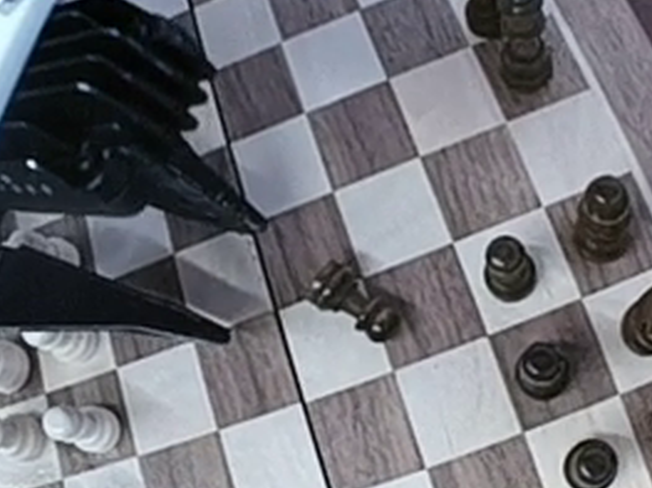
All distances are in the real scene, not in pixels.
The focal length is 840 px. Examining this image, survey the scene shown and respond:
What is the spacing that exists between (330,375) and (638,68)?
0.14 meters

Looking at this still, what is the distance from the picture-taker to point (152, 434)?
0.26m

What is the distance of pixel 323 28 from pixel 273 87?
0.091 ft

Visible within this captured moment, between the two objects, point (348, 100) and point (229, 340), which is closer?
point (229, 340)

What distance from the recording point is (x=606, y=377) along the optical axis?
0.23 metres

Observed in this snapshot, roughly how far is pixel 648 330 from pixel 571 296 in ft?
0.12

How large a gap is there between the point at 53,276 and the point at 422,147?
12.5 cm

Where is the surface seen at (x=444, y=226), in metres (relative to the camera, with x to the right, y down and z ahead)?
(0.036, -0.005, 0.256)

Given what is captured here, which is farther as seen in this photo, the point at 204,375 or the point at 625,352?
the point at 204,375

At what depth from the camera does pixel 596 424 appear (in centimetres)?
22.8

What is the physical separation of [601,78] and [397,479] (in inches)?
5.49

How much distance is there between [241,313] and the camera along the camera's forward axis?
0.872 ft

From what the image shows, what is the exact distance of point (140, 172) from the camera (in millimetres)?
134

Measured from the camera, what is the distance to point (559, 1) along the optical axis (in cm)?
26.8

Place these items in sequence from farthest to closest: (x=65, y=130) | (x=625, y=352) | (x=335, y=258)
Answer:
(x=335, y=258)
(x=625, y=352)
(x=65, y=130)

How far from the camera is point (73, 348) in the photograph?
10.57 inches

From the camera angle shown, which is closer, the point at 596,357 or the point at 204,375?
the point at 596,357

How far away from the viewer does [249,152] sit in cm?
28.1

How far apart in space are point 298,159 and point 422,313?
66mm

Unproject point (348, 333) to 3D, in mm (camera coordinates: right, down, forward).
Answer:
(7, 27, 254)

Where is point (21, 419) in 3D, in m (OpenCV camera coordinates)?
(-0.102, 0.060, 0.268)

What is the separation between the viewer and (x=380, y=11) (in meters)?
0.28

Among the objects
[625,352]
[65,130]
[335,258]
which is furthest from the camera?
[335,258]
